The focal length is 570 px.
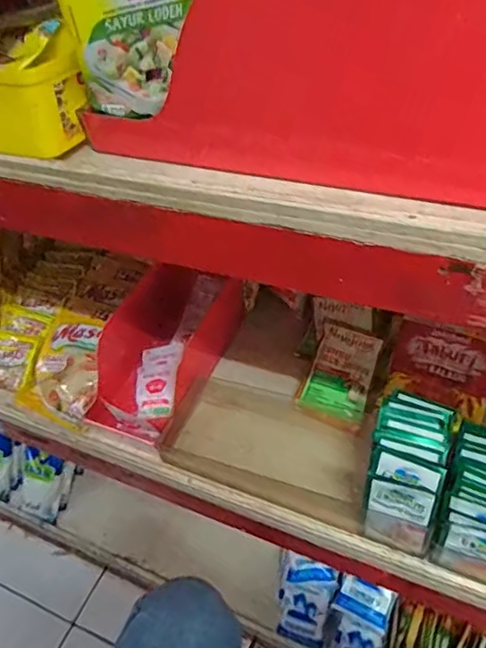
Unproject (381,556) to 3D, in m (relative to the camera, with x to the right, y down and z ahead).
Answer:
(0.138, 0.230, 0.583)

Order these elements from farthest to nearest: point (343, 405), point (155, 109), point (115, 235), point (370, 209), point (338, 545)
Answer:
point (343, 405) > point (338, 545) > point (115, 235) > point (155, 109) > point (370, 209)

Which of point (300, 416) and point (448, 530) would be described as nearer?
point (448, 530)

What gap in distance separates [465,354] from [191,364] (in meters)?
0.335

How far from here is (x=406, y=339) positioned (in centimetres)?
73.2

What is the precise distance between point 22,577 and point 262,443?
71.4 centimetres

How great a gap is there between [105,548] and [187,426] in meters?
0.489

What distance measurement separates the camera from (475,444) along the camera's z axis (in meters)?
0.570

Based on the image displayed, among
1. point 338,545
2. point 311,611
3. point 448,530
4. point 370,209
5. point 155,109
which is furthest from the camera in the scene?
point 311,611

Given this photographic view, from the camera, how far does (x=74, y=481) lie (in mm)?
1127

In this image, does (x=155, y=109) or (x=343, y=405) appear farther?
(x=343, y=405)

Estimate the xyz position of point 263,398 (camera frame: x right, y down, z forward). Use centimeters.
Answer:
(2.7, 9.4, 73.1)

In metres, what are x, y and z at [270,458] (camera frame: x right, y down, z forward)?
(0.032, 0.158, 0.681)

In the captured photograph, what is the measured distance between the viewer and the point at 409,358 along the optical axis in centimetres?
70.7

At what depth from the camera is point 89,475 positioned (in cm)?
113.9

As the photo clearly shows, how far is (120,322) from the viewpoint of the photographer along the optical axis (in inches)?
28.59

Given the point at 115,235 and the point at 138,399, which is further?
the point at 138,399

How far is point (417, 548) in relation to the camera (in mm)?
565

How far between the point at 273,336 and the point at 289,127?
585 mm

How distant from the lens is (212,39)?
31.3 cm

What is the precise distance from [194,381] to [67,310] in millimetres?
236

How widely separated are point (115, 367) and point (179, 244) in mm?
386

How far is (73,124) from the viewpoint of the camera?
0.387m
